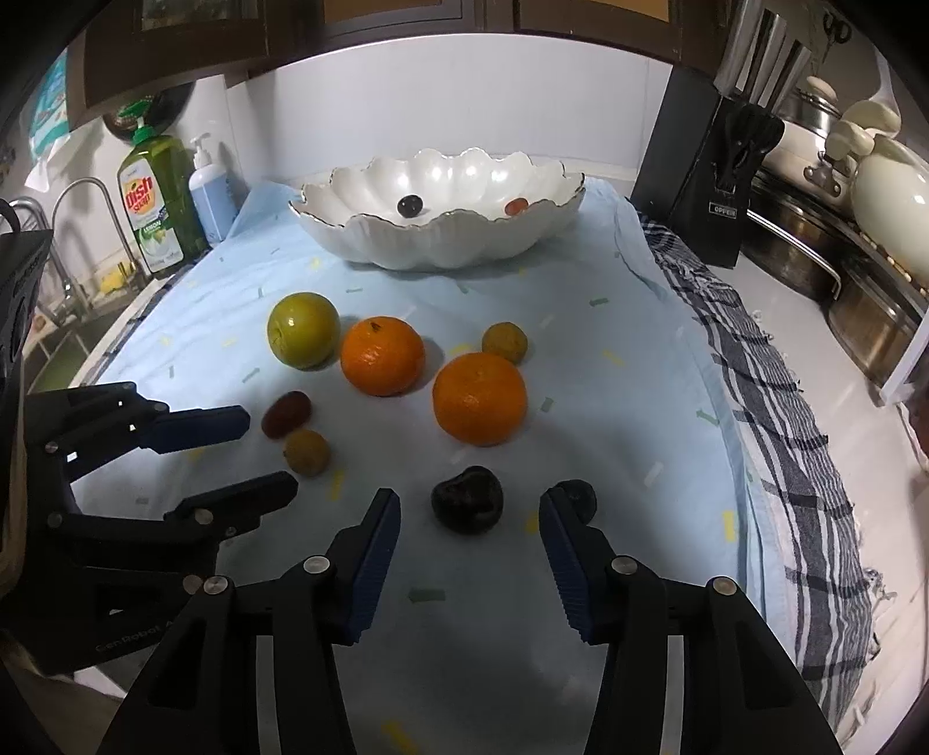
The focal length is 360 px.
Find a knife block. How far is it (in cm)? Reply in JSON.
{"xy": [709, 174], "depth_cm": 24.8}
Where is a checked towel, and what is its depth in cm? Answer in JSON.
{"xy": [773, 435], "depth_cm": 16.3}
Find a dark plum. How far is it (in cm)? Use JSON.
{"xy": [468, 499], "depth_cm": 13.3}
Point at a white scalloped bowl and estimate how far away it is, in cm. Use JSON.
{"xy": [442, 244], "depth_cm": 22.6}
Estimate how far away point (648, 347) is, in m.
0.20
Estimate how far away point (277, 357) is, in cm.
19.9
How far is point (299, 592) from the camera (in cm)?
6.4
